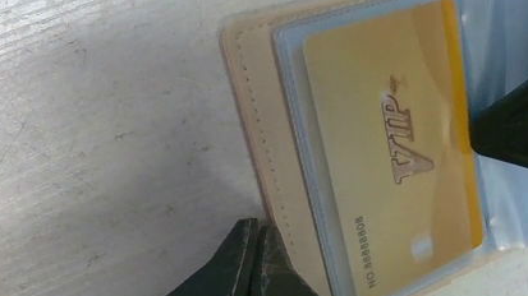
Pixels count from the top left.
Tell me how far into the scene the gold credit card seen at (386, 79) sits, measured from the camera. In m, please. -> 0.153 metres
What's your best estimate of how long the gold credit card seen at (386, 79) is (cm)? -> 8.7 centimetres
